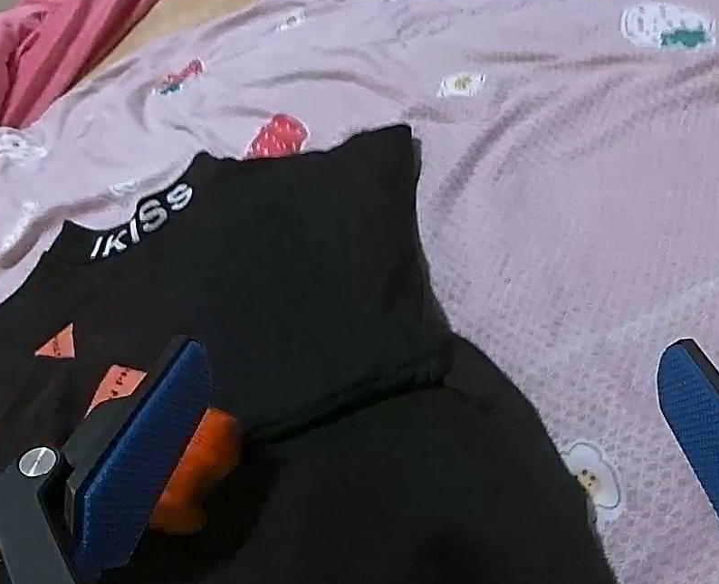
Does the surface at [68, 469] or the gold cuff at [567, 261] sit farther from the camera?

I don't see a gold cuff.

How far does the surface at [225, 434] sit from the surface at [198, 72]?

About 18.5 inches, straight-line.

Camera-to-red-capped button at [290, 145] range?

I can't find the red-capped button in this picture.

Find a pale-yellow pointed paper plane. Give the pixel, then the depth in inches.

No pale-yellow pointed paper plane in view, so I can't say.

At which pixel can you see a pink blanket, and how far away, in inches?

[14, 68], 33.2 inches

